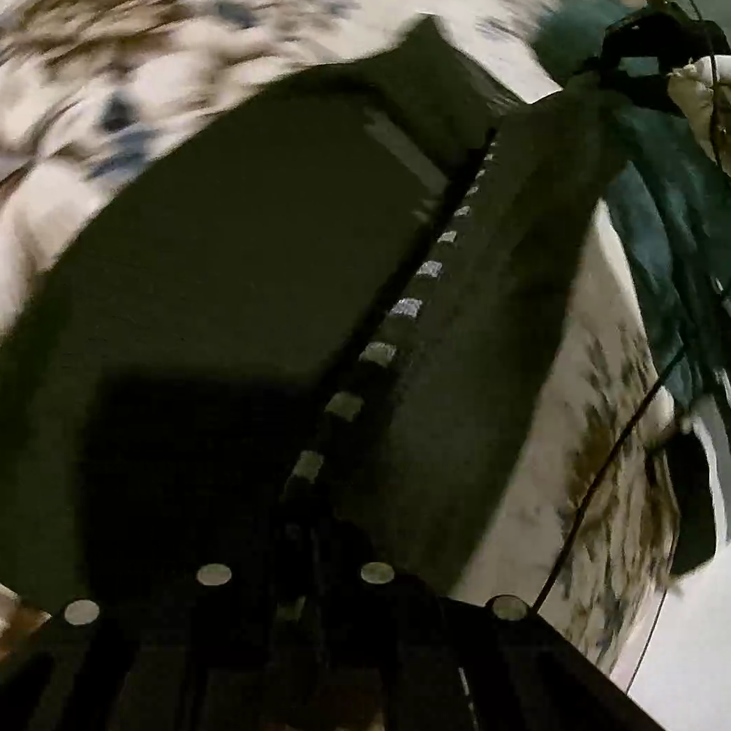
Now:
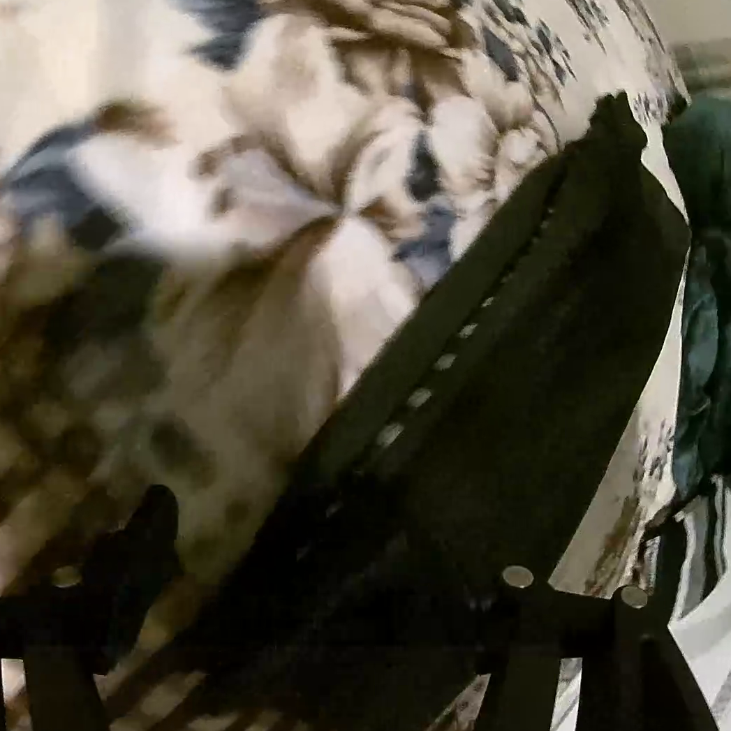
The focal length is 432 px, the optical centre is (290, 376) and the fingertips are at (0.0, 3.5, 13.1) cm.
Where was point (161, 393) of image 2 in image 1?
out of view
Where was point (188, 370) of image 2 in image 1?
out of view
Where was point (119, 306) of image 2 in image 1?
out of view
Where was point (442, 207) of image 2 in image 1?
[136, 131]
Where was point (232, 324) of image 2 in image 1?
out of view
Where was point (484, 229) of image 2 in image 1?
[194, 135]
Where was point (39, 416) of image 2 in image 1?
out of view
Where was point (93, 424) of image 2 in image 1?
out of view
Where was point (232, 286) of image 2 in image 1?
out of view
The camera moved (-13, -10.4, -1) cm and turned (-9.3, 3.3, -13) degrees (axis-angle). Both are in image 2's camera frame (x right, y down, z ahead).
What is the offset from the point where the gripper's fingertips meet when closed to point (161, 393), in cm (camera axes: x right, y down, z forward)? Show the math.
Match in image 1: out of view, so can't triangulate
Depth: about 13.3 cm
Right of the camera = (x - centre x) * depth / focal length = (161 - 290) * 13.3 / 432 = -4.0 cm
Down from the camera = (y - centre y) * depth / focal length = (393 - 376) * 13.3 / 432 = 0.5 cm
From the fingertips = (right, down, depth) - fingertips = (-4.0, 0.5, 13.3) - (0.0, 3.5, 13.1) = (-4.0, -3.0, 0.2) cm
Between the fingers? no
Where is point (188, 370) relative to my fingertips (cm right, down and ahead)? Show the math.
Match in image 1: out of view, so can't triangulate
Depth: about 13.6 cm
Right of the camera = (x - centre x) * depth / focal length = (188 - 290) * 13.6 / 432 = -3.2 cm
Down from the camera = (y - centre y) * depth / focal length = (370 - 376) * 13.6 / 432 = -0.2 cm
From the fingertips = (right, down, depth) - fingertips = (-3.2, -0.2, 13.6) - (0.0, 3.5, 13.1) = (-3.2, -3.7, 0.5) cm
Between the fingers? no
